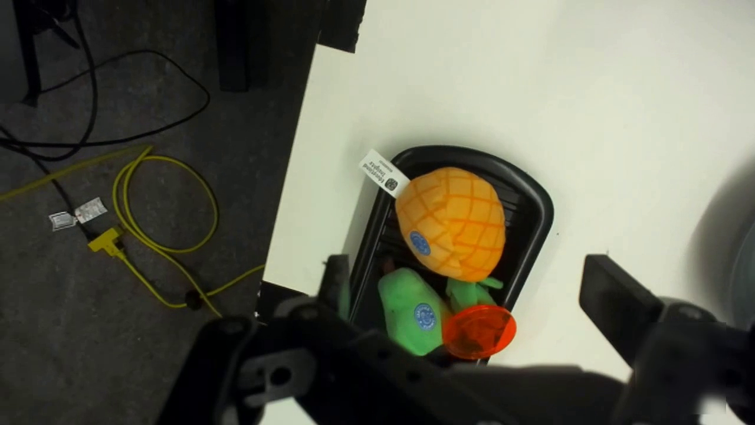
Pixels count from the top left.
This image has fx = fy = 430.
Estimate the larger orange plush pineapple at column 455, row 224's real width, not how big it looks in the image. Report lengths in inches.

3.2 inches

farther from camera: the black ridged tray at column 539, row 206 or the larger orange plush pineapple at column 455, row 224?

the black ridged tray

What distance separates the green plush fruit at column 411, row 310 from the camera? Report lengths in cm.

38.1 centimetres

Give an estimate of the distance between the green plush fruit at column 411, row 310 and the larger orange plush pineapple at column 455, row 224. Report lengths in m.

0.104 metres

